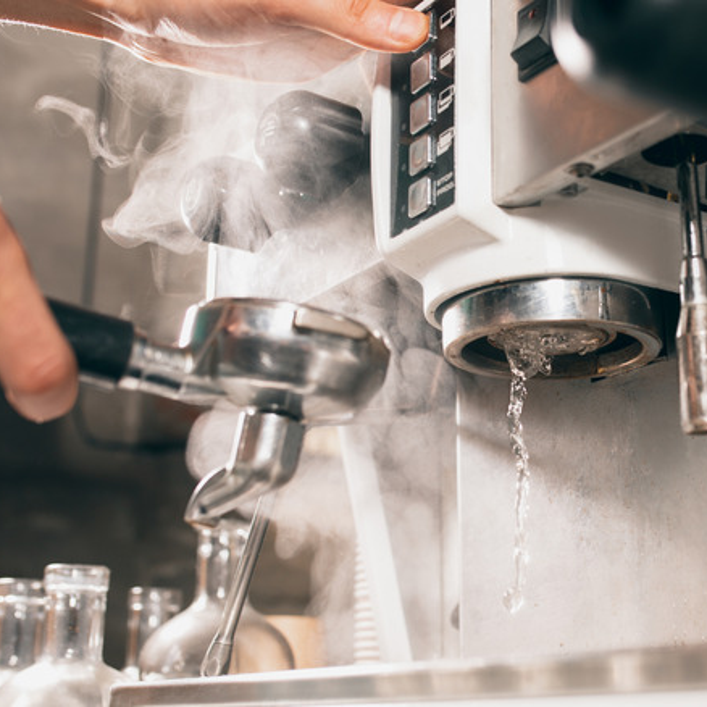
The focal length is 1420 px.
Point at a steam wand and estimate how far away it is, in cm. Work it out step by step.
Location: (696, 292)
Edges: (683, 134), (706, 431)
Size in pixels = √((706 - 683)² + (431 - 134)²) = 298 px
True size ≈ 10.1 cm
Distance from the camera = focal length × true size / size in pixels = 1420 × 10.1 / 298 = 48.1 cm
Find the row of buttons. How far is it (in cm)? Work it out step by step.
Location: (426, 120)
Edges: (417, 217), (444, 12)
Size in pixels = √((444 - 417)² + (217 - 12)²) = 207 px
True size ≈ 8.5 cm
Distance from the camera = focal length × true size / size in pixels = 1420 × 8.5 / 207 = 58.3 cm
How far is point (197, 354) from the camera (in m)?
0.46
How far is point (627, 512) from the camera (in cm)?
60.1
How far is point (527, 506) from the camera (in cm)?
64.6
